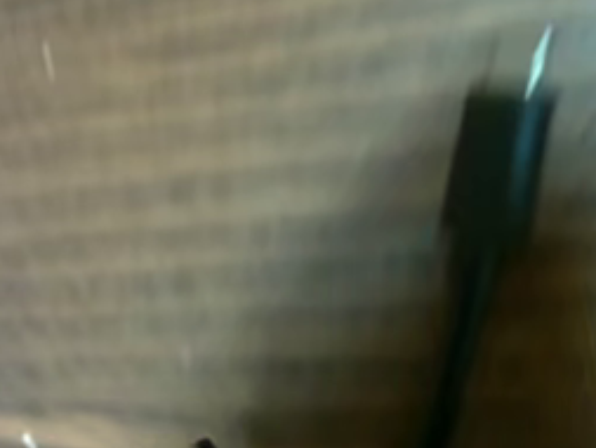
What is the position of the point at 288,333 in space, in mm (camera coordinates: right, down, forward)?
(-1, 16, 111)

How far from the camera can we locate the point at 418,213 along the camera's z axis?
0.10 m

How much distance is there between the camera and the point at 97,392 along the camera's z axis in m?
0.12

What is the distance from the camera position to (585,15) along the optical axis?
98 mm

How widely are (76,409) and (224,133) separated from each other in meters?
0.05

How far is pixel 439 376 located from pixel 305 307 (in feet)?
0.07

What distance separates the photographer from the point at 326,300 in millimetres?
109

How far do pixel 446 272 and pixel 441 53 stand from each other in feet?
0.10

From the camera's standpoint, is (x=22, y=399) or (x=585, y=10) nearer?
(x=585, y=10)

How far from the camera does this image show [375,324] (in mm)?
106

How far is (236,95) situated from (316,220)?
2.2 centimetres

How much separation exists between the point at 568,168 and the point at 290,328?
45 millimetres

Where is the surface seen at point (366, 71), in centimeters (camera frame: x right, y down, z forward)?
(1.0, -2.2, 10.8)

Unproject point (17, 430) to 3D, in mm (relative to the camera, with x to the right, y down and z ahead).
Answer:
(-42, 31, 125)

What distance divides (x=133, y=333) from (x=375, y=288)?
3.8 cm

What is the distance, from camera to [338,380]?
0.354 feet

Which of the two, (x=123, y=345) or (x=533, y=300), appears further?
(x=123, y=345)

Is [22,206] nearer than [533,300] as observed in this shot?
No

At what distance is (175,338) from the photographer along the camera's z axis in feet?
0.38

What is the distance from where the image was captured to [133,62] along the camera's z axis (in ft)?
0.40

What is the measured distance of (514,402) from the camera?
100mm
